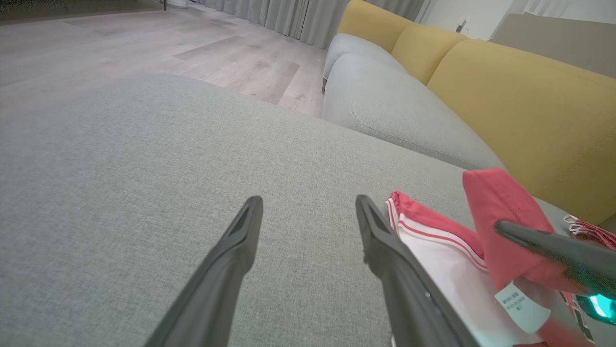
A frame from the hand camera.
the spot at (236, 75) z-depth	152.9cm
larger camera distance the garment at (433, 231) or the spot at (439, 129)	The spot at (439, 129)
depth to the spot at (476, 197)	18.5cm
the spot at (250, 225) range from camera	8.7cm
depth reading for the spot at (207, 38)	199.7cm
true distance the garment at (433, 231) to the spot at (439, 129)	55.6cm
